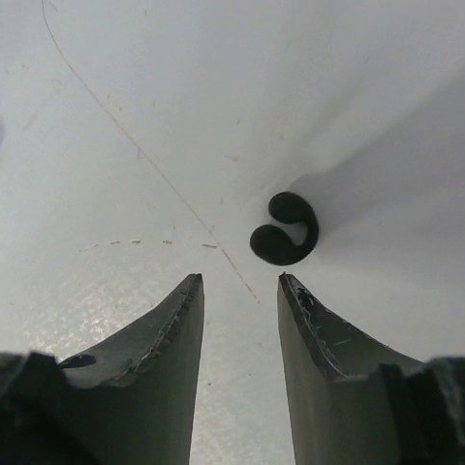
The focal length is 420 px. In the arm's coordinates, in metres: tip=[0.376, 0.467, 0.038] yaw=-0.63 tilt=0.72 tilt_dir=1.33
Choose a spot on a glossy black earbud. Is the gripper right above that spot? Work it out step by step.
Glossy black earbud: at (273, 247)
Going straight down, the gripper lands at: (255, 266)
Gap right in the image ≈ 0.009 m
Gap up in the image ≈ 0.010 m
Image right, in the arm's axes = (cos(yaw), sin(yaw)) = (cos(-0.63), sin(-0.63)) = (0.808, -0.589)
Image up, in the arm's axes = (-sin(yaw), cos(yaw)) = (0.589, 0.808)
Move = gap right × image right + gap up × image up = 0.009 × (0.808, -0.589) + 0.010 × (0.589, 0.808) = (0.013, 0.003) m
Goal = tip + move = (0.376, 0.467) + (0.013, 0.003) = (0.389, 0.470) m
Length of the move = √(0.013² + 0.003²) = 0.013 m
Lined up (within 0.02 m)? 0.013 < 0.02, so yes
